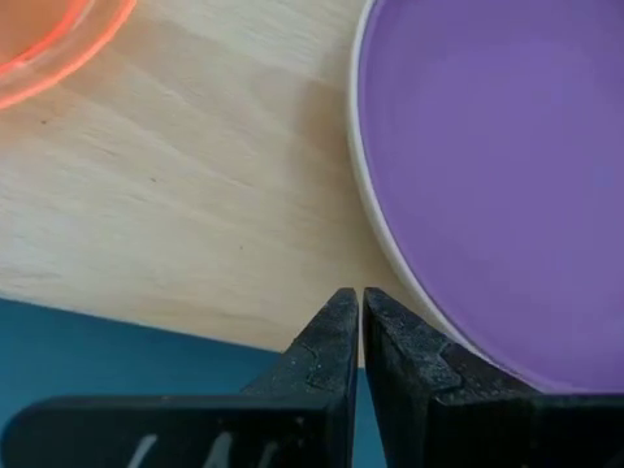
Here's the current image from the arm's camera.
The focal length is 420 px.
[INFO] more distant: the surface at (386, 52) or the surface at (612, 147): The surface at (612, 147)
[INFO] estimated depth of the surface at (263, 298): 14.1cm
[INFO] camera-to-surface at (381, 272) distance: 15.8cm
